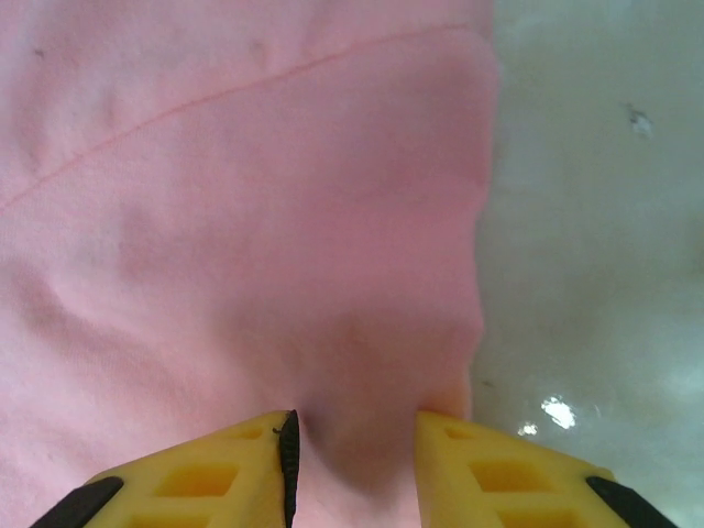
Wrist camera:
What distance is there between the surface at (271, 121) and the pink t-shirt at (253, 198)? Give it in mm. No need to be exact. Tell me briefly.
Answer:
Best guess: 17 millimetres.
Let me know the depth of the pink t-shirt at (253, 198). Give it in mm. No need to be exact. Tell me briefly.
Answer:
Maybe 96 millimetres.
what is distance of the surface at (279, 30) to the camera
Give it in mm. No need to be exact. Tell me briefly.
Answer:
About 92 millimetres.
